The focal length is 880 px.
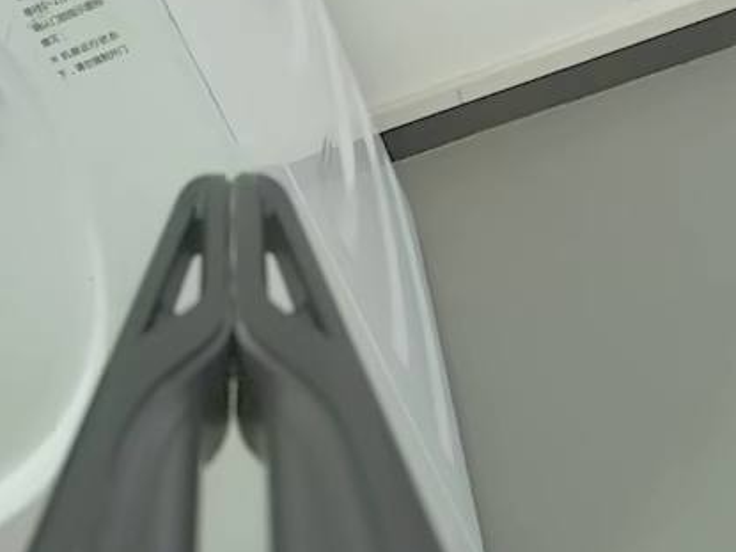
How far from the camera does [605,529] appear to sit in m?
0.66

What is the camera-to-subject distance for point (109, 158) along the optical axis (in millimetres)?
337

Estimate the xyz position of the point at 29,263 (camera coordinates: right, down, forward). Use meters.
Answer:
(-0.158, -0.005, 0.394)

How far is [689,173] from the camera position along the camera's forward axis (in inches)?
34.99

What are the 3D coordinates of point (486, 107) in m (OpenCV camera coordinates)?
(0.136, -0.197, 1.034)

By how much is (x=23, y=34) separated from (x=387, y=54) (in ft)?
2.37

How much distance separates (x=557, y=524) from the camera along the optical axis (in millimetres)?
670

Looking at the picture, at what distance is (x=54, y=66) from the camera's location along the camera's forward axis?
1.014ft

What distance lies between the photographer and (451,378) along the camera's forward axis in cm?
79.9

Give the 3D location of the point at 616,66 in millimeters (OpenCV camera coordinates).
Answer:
(273, -235, 1004)

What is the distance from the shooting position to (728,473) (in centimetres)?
66.0

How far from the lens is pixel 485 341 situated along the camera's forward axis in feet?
2.68

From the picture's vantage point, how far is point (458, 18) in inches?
37.98
